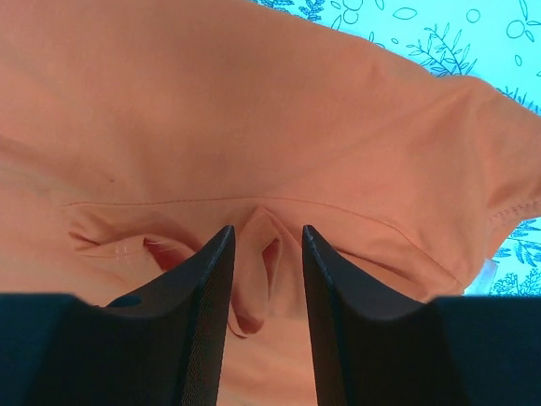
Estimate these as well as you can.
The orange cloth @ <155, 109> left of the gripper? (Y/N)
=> Y
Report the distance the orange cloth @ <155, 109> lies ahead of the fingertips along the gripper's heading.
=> 0.050 metres
